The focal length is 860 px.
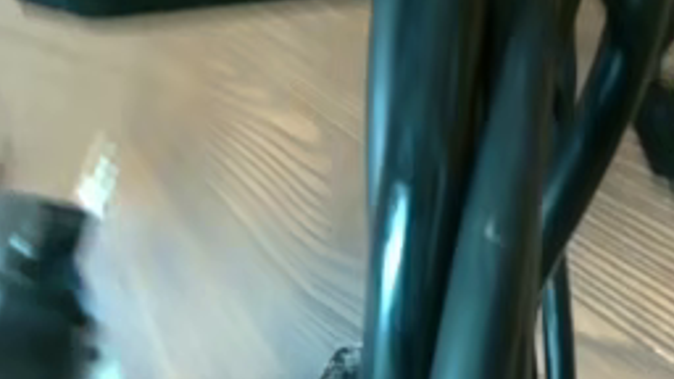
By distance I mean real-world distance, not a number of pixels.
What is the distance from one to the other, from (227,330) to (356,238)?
15.7cm

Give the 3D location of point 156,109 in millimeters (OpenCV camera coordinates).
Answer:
(-164, -76, 818)

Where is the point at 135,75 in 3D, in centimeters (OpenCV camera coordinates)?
(-20.4, -12.0, 90.5)

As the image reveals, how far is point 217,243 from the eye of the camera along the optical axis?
60.4 cm

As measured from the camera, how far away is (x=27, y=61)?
862 millimetres

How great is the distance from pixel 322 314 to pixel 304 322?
0.066 feet

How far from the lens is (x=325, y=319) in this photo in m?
0.448

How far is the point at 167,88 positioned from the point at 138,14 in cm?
64.5

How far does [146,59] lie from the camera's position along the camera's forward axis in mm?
891

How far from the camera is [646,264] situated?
0.878 ft

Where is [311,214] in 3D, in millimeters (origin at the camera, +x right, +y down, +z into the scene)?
(-12, 13, 485)

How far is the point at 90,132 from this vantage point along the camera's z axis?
90.6 cm

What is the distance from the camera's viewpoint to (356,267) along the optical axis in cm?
42.8

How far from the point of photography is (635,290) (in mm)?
269

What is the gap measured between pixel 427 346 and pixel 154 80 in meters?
0.813

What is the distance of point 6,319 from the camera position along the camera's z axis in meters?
3.757
